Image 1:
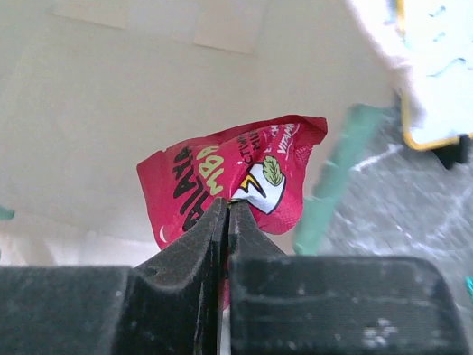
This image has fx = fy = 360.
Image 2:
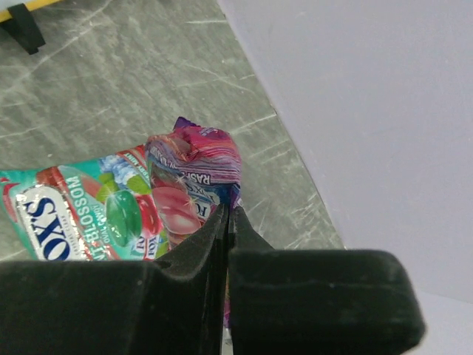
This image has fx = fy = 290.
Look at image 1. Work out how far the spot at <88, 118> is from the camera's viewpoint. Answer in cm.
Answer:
28.8
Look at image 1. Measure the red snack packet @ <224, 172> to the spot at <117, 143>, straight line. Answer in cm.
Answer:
16.5
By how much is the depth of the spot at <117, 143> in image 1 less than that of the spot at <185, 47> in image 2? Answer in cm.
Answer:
7.0
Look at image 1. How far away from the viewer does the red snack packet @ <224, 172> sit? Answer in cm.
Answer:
15.1
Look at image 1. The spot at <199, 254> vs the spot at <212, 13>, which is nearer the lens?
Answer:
spot at <199, 254>
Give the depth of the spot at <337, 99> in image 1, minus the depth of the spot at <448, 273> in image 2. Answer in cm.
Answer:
-6.6
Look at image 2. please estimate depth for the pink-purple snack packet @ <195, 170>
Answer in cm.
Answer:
14.3
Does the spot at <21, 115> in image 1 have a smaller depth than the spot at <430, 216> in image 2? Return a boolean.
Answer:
True
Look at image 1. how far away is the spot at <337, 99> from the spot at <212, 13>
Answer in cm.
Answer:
16.5
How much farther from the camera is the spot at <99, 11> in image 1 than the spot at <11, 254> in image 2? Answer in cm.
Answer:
8.9
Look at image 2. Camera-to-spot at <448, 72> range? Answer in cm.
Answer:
28.4
